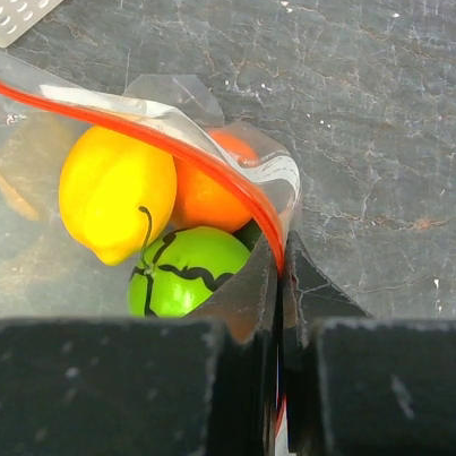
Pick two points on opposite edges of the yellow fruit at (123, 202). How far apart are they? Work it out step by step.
Real span: about 6.3 cm
Endpoints: (60, 178), (168, 219)
Span in pixels = sqrt((168 - 60)^2 + (219 - 178)^2) = 116 px
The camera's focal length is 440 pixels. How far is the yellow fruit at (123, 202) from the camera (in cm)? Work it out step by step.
Depth = focal length * real span / span in pixels = 440 * 6.3 / 116 = 23.9 cm
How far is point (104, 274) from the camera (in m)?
0.338
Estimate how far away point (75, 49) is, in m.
0.343
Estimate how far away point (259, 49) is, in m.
0.383
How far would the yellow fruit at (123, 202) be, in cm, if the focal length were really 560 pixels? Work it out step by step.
Depth = focal length * real span / span in pixels = 560 * 6.3 / 116 = 30.4 cm
